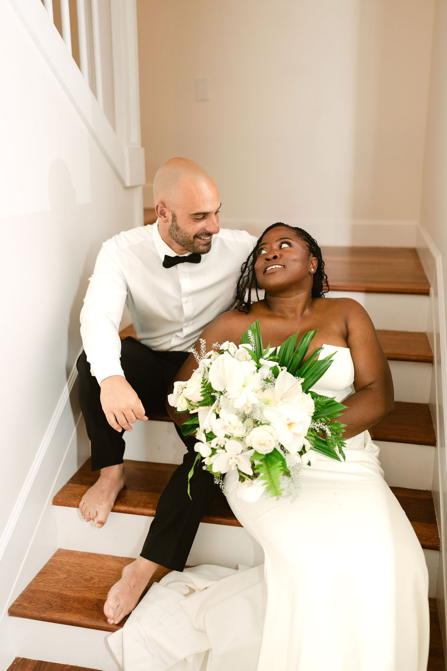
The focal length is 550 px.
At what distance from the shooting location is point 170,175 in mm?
1956

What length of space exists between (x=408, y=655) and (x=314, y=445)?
565mm

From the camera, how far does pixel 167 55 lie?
3.64m

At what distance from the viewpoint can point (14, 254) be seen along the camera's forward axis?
1.66 metres

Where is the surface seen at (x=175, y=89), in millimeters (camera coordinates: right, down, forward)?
(-325, -1660, 3686)

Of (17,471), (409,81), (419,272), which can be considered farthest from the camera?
(409,81)

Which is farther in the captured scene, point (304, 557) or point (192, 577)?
point (192, 577)

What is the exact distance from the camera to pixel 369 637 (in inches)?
50.9

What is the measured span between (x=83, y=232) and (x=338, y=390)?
1.17 meters

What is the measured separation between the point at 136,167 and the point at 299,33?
1.58m

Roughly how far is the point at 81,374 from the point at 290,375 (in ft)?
2.90

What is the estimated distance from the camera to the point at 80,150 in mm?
2115

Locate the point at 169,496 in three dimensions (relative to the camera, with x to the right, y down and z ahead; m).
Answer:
(-0.17, 0.52, 1.75)

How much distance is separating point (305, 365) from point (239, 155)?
2608mm

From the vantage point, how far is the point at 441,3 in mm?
2859

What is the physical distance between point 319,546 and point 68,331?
1228mm

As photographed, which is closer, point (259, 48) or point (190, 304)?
point (190, 304)

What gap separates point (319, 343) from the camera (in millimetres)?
1791

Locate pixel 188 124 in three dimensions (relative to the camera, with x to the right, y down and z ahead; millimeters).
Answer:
(-241, -1445, 3738)

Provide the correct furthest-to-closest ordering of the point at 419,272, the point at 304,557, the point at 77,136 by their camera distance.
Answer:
the point at 419,272, the point at 77,136, the point at 304,557

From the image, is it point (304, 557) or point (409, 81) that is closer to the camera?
point (304, 557)

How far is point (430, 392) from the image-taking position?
2.22m

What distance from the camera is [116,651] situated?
64.7 inches
